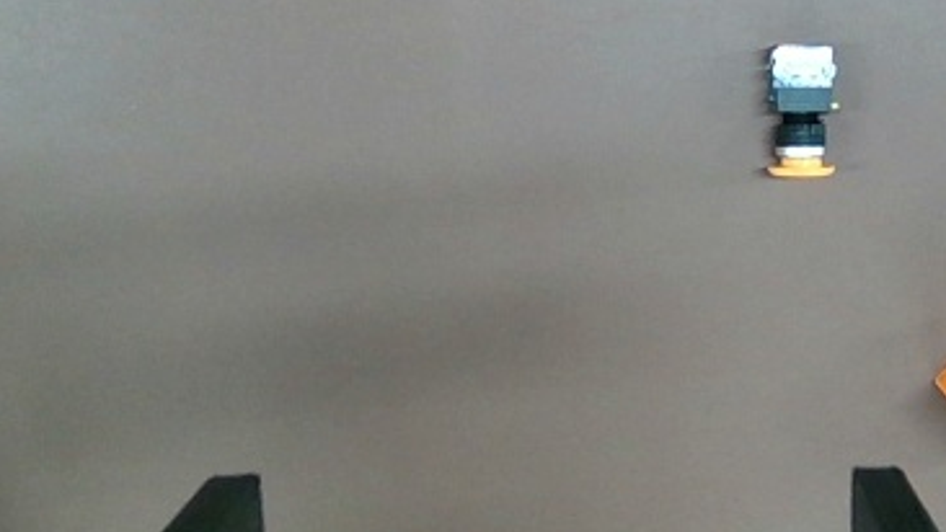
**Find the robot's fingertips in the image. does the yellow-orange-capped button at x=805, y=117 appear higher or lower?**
Higher.

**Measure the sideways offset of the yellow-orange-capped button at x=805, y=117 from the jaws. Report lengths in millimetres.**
119 millimetres to the right.

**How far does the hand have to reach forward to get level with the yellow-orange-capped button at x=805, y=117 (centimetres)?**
About 41.8 centimetres.

